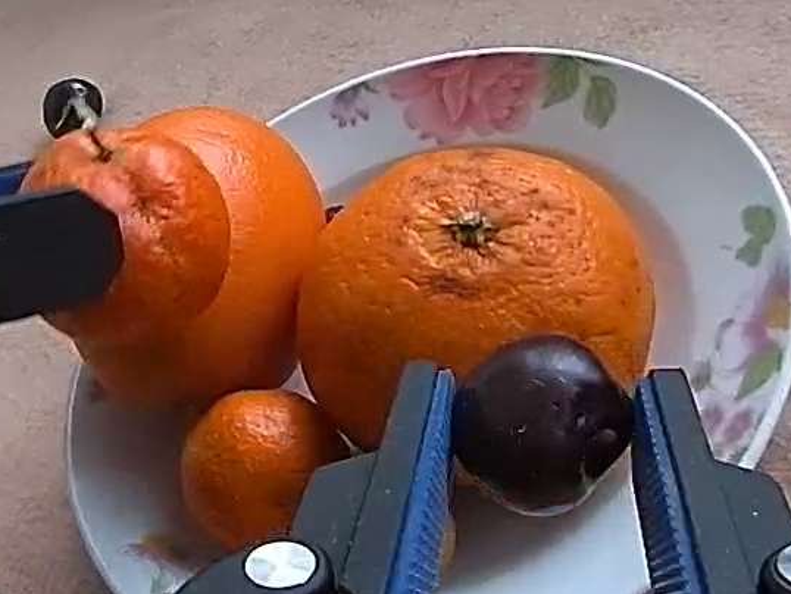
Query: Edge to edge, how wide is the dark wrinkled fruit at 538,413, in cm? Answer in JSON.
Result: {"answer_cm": 2.3}
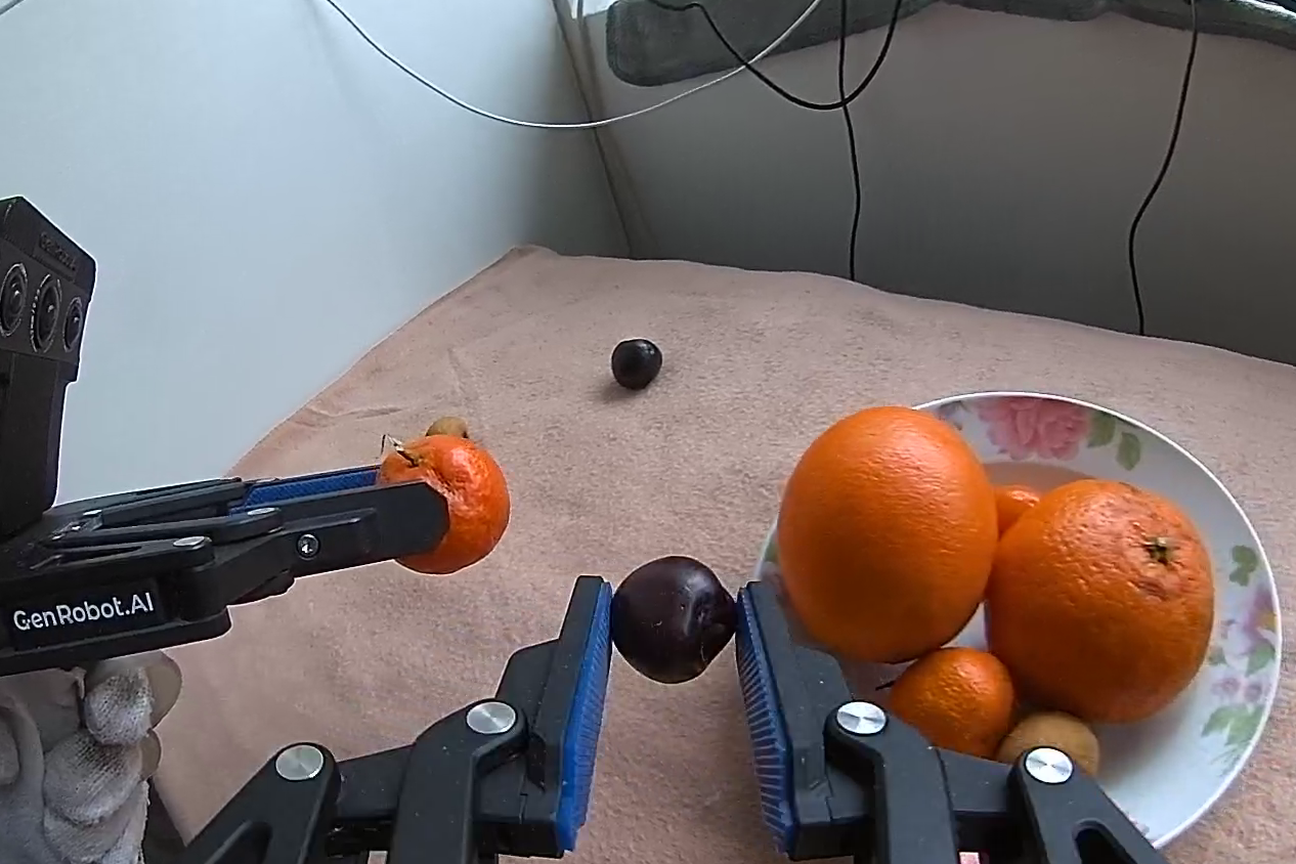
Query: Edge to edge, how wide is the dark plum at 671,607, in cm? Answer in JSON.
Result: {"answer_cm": 2.3}
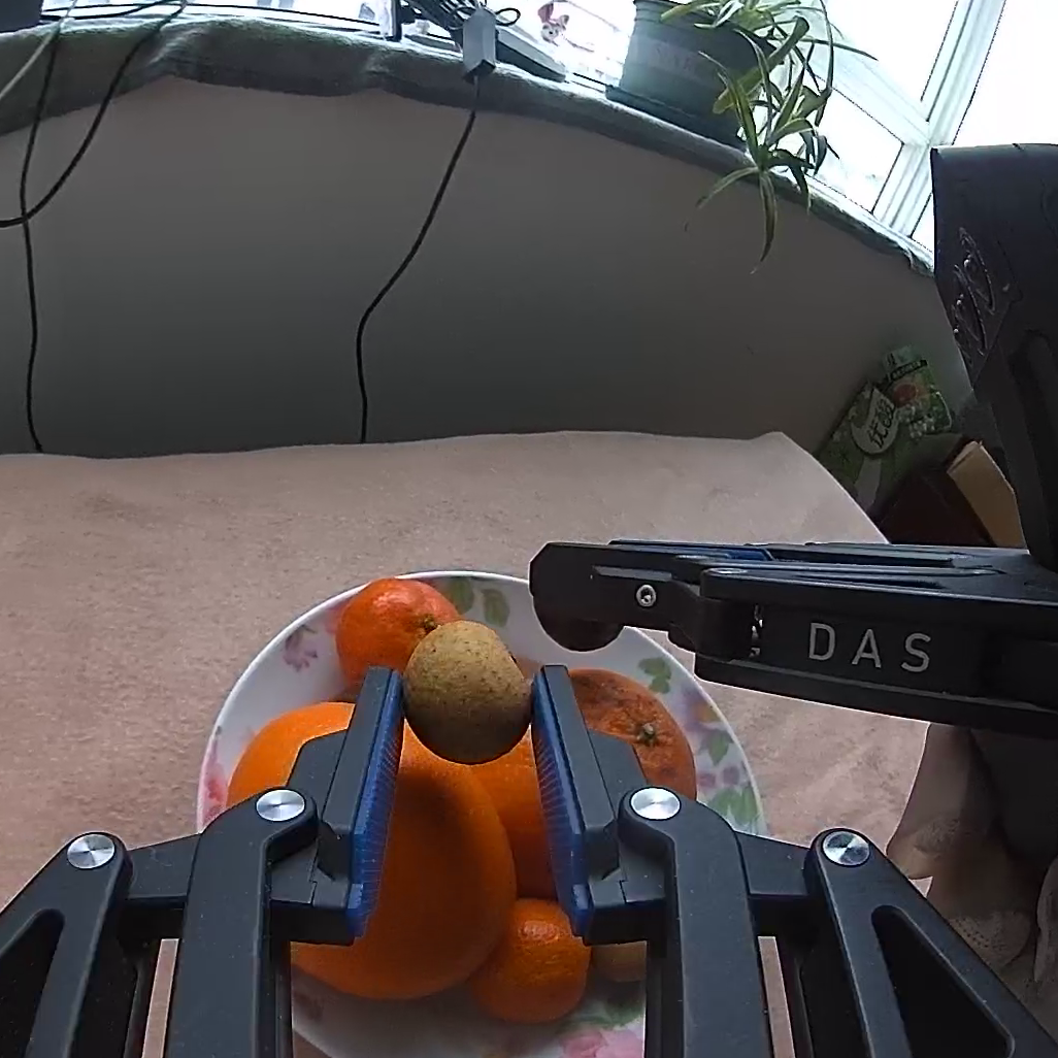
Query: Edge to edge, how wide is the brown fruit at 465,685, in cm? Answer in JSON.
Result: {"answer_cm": 2.3}
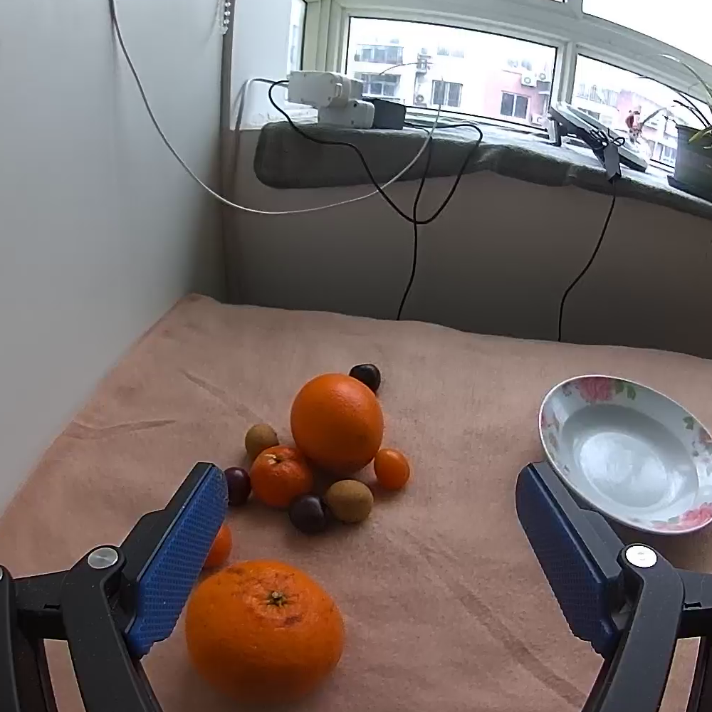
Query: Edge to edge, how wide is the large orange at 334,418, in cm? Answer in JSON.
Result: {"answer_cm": 6.5}
